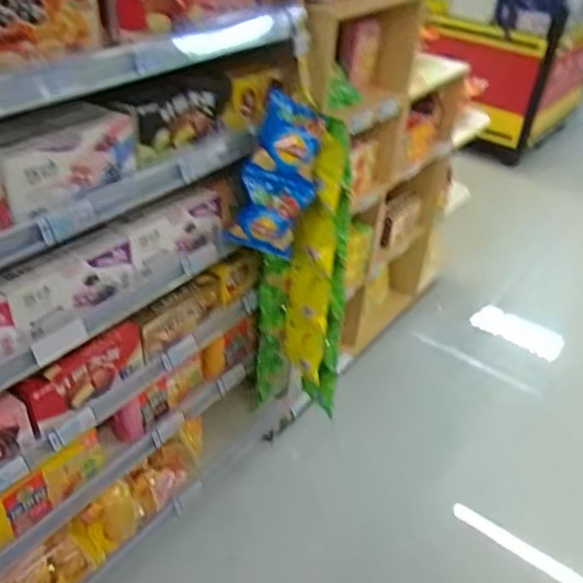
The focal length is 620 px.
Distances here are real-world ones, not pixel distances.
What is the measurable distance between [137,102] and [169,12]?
153 millimetres

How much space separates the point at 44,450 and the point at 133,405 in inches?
9.01

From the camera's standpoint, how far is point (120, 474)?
1320mm

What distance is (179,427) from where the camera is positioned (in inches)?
57.10

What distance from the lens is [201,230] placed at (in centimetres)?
125.6

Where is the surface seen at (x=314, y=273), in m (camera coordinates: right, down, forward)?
(0.052, -0.041, 1.413)

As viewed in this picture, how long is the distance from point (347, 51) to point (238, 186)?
45.9 centimetres

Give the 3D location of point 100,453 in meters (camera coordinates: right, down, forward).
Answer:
(-0.401, 0.339, 1.290)

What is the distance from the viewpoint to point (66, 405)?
113.4 centimetres

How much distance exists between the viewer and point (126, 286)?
111.6 cm

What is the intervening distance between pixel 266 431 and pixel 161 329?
0.712 meters

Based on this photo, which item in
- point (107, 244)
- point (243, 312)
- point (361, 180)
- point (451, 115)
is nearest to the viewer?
point (107, 244)

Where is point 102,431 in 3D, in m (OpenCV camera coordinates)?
(-0.410, 0.303, 1.333)

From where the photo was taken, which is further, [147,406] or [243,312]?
[243,312]

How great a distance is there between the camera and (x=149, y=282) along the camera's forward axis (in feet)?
3.785

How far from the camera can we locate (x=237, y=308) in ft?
4.831

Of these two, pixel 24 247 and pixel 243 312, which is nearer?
pixel 24 247

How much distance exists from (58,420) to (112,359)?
14.6 cm

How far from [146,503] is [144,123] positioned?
34.24 inches

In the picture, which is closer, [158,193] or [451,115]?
[158,193]

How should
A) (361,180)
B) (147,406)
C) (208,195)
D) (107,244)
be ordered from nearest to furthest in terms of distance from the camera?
1. (107,244)
2. (208,195)
3. (147,406)
4. (361,180)

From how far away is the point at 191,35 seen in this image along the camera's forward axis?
1.086 m

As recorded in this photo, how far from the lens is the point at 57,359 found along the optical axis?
1058 mm
